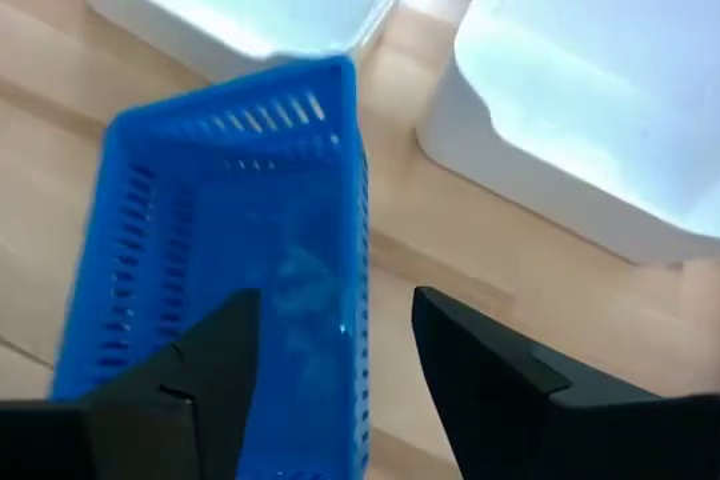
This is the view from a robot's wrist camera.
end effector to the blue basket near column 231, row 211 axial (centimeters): 10.3
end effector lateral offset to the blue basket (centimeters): 4.6 to the left
